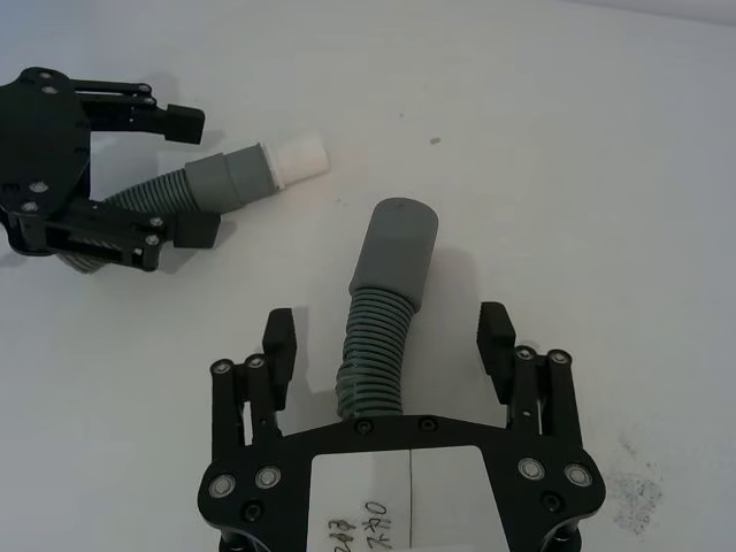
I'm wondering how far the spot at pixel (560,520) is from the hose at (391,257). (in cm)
8.9 cm.
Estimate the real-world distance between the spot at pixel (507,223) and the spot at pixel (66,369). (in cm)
19.0 cm.
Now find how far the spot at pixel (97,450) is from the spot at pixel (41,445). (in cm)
2.4 cm.
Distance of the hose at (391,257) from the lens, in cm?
15.4 cm.
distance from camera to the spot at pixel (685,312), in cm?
16.0 cm.
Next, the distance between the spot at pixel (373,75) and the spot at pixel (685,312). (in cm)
18.9 cm.
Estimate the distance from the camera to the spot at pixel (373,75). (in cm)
24.9 cm.
